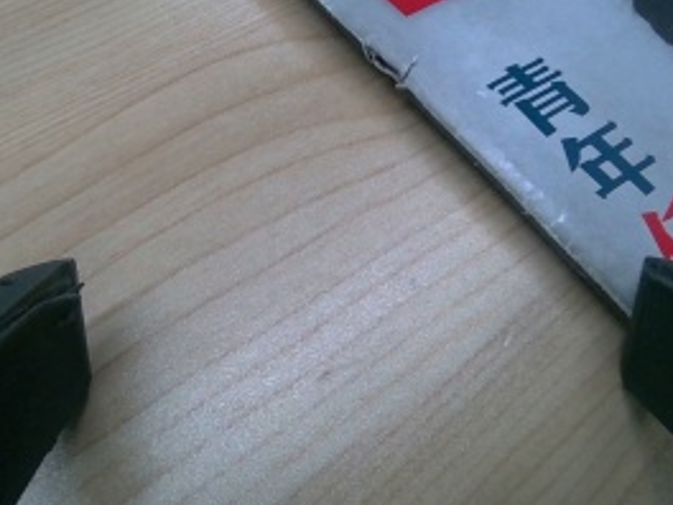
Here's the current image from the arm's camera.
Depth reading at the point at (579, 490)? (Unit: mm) About 92 millimeters.
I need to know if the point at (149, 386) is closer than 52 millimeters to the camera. No.
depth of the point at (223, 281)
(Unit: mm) About 103 millimeters.
